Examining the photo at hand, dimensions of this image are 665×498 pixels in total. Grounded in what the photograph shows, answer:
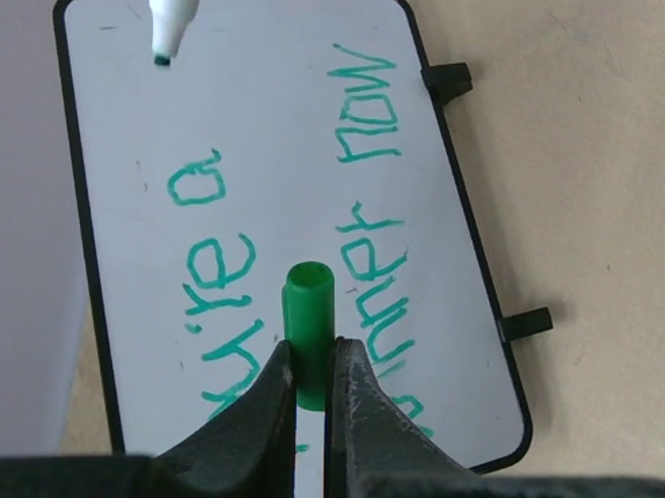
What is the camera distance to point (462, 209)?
339 mm

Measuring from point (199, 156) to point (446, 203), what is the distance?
14.0 cm

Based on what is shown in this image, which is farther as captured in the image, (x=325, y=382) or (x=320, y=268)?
(x=320, y=268)

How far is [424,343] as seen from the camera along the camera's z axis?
309mm

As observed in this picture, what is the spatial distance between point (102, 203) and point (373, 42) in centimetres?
18.6

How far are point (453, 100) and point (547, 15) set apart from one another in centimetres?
7.5

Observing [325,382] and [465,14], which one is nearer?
[325,382]

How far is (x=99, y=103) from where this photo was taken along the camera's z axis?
301mm

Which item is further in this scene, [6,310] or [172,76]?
[6,310]

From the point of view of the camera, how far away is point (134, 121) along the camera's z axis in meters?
0.303

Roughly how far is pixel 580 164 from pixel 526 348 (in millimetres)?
111

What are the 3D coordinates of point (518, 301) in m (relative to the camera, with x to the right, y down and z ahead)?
(0.111, 0.031, 0.343)

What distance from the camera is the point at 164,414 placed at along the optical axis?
0.267m

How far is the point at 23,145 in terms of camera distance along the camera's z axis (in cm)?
59.4

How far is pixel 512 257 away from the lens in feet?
1.139

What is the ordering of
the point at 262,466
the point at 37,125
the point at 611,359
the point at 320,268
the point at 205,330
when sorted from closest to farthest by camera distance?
the point at 262,466, the point at 320,268, the point at 205,330, the point at 611,359, the point at 37,125

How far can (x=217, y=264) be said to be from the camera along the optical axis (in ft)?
0.962

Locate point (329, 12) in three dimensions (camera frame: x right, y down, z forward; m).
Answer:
(-0.001, -0.143, 0.355)

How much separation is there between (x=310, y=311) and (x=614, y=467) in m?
0.255

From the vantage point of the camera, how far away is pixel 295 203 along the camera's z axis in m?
0.313

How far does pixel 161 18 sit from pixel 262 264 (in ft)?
0.676

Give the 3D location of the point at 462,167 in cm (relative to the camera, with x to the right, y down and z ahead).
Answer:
(8.4, -5.3, 37.2)

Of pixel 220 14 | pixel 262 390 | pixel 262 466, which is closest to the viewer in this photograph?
pixel 262 466
